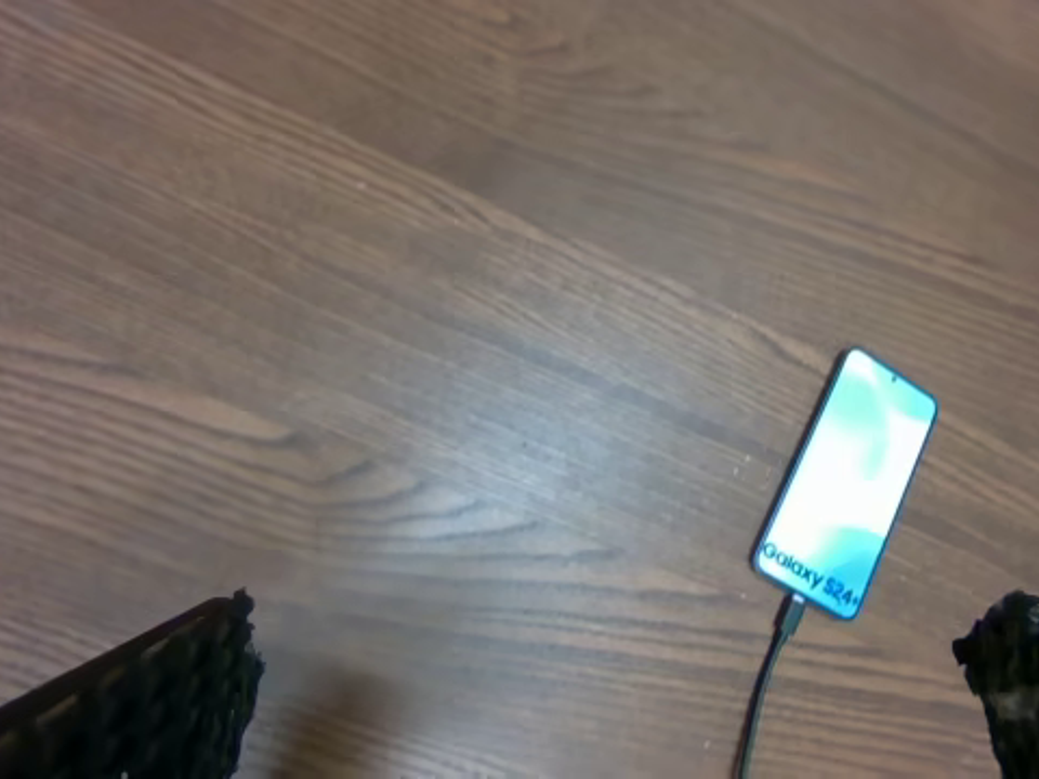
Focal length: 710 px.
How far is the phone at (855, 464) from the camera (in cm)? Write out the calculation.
Actual span ≈ 15.4 cm
Edge pixels: (801, 594), (894, 372)
Span in the image = √((894 - 801)² + (594 - 372)²) = 241 px
Depth = focal length · actual span / span in the image = 710 · 15.4 / 241 = 45.4 cm
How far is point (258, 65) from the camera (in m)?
0.387
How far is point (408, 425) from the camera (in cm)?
37.8
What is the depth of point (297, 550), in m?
0.354
